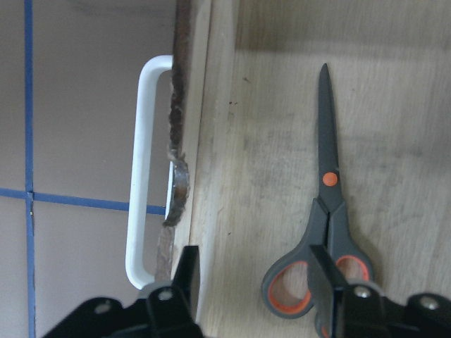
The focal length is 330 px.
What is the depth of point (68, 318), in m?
0.099
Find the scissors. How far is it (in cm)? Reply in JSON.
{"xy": [287, 298], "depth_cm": 23.9}
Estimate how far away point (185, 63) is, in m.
0.179
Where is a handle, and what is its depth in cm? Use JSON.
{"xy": [160, 63], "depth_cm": 20.6}
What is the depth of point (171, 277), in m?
0.193
